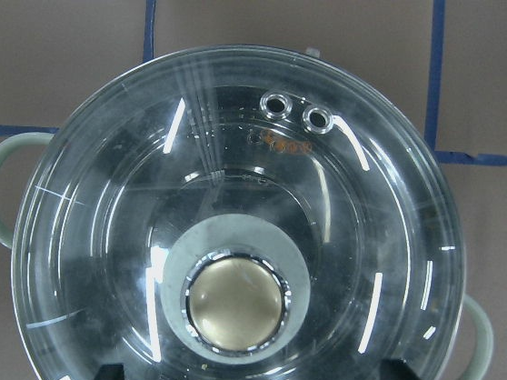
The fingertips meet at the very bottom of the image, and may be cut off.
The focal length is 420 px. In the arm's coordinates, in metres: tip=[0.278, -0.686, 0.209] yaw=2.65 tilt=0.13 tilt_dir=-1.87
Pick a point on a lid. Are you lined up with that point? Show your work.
Lid: at (239, 232)
Where the gripper would land: (248, 361)
Offset right in the image ≈ -0.003 m
Offset up in the image ≈ 0.052 m
Image right, in the arm's axes = (cos(yaw), sin(yaw)) = (cos(2.65), sin(2.65)) = (-0.882, 0.472)
Image up, in the arm's axes = (-sin(yaw), cos(yaw)) = (-0.472, -0.882)
Move = offset right × image right + offset up × image up = -0.003 × (-0.882, 0.472) + 0.052 × (-0.472, -0.882) = (-0.022, -0.047) m
New position = tip + move = (0.278, -0.686) + (-0.022, -0.047) = (0.256, -0.733) m
Length of the move = √((-0.022)² + (-0.047)²) = 0.052 m
Lined up (within 0.02 m)? 0.052 ≥ 0.02, so no
